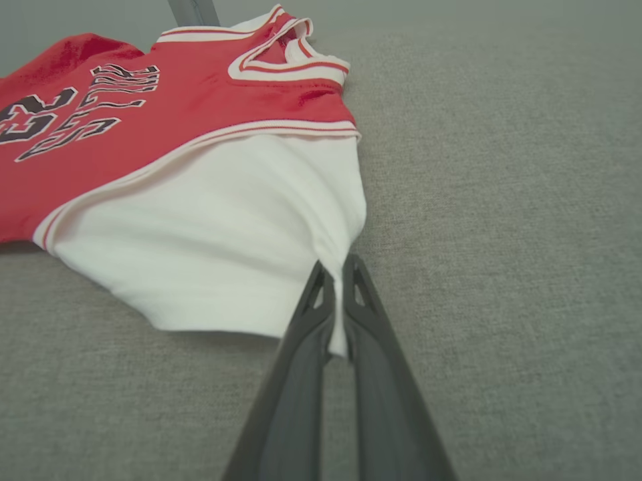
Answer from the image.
Question: Estimate the camera's range to the spot at pixel (177, 156). (in centimetres)
Answer: 17.2

Question: What's the length of the vector from the spot at pixel (177, 156) to the spot at pixel (595, 103) (centimetres)?
Answer: 25.0

Question: So how far is the spot at pixel (177, 387) from the spot at pixel (257, 97) (centimetres)?
Answer: 16.7

Question: Estimate depth: the spot at pixel (257, 97). (in centimetres)
Answer: 20.5

